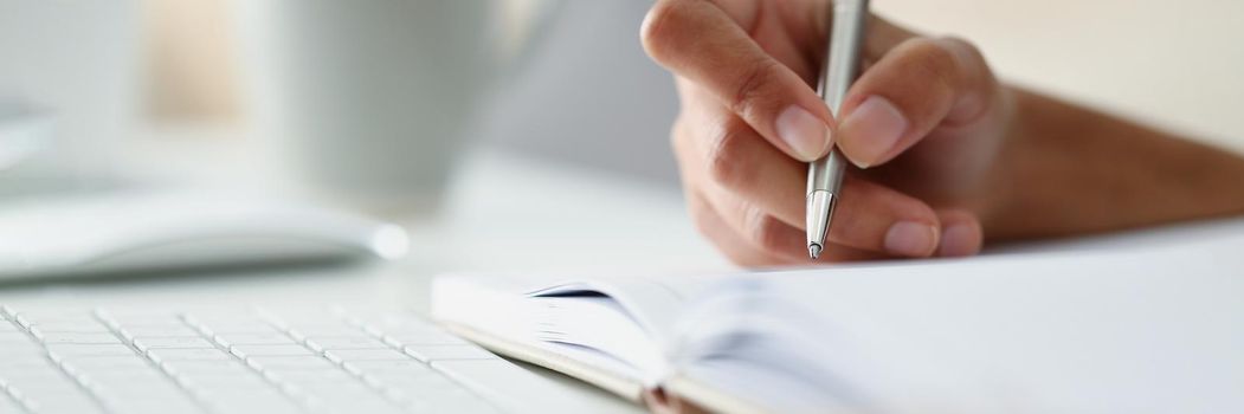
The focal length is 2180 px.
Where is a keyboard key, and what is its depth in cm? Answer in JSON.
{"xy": [89, 350], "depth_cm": 38.1}
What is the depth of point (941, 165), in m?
0.497
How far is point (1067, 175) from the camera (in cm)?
56.1
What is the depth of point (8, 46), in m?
0.548
